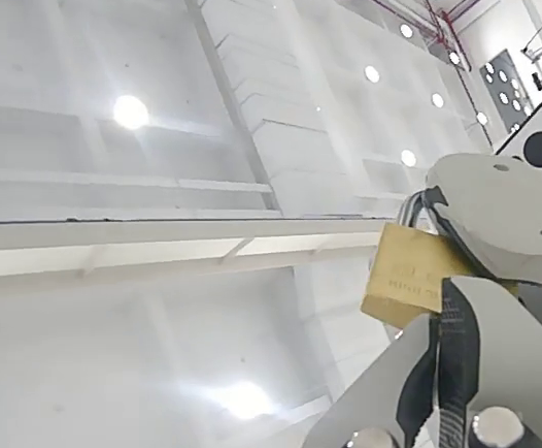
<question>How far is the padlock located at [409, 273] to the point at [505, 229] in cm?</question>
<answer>3.9</answer>
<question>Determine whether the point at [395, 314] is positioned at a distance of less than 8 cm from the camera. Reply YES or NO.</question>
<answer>NO.</answer>
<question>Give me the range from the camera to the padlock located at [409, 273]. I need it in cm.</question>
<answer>15.4</answer>
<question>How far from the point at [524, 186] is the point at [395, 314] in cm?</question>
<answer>8.0</answer>
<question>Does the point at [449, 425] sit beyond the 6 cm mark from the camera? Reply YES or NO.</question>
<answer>YES.</answer>
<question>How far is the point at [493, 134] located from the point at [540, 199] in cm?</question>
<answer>775.3</answer>
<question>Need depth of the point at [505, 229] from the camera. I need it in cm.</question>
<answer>15.9</answer>
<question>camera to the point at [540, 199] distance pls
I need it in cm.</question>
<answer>17.3</answer>
